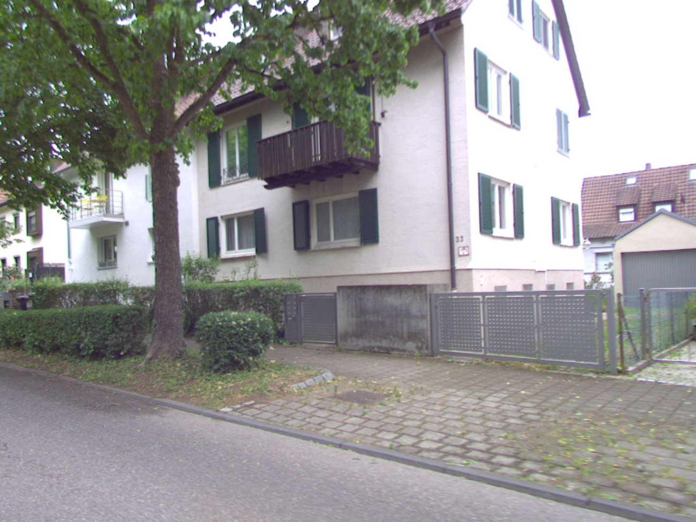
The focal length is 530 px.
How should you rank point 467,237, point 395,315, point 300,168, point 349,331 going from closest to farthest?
point 395,315 → point 349,331 → point 467,237 → point 300,168

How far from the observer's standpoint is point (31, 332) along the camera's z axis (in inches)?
381

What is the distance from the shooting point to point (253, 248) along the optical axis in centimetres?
1702

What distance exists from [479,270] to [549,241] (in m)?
4.95

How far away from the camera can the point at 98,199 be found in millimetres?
20868

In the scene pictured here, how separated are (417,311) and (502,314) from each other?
58.1 inches

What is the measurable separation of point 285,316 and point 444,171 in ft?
16.0

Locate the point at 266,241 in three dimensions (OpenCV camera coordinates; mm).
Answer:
(-2475, -567, 15909)

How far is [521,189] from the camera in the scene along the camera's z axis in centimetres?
1431

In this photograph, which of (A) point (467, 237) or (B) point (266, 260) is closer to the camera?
(A) point (467, 237)

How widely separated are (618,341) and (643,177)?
35.7 meters

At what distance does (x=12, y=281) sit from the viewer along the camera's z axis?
31138 millimetres

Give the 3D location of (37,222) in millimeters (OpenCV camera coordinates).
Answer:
(-18789, -2287, 30976)

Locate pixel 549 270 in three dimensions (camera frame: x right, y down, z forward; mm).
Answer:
(5755, 277, 15868)

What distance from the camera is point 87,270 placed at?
2286cm

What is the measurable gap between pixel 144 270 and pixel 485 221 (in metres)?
13.3

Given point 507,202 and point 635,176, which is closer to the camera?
point 507,202

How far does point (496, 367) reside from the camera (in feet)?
27.7

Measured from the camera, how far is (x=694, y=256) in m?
20.7

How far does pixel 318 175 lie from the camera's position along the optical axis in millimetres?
13390

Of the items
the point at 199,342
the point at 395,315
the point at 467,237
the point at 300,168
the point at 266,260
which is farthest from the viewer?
the point at 266,260

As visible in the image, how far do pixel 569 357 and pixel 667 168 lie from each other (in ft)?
118
